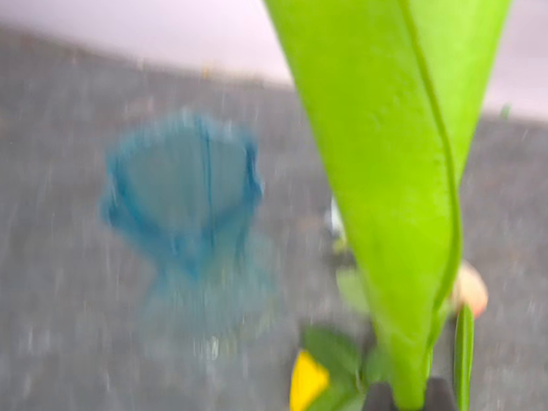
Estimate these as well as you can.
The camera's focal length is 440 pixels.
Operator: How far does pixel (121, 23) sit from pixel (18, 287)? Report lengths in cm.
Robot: About 31.7 centimetres
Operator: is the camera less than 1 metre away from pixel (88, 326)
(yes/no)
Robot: Yes
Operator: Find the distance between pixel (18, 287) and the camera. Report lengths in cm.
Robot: About 45.8 centimetres
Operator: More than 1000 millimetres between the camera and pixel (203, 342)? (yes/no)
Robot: No
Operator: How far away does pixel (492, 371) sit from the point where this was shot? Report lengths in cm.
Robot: About 39.4 centimetres
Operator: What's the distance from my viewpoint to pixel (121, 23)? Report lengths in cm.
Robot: About 61.1 centimetres
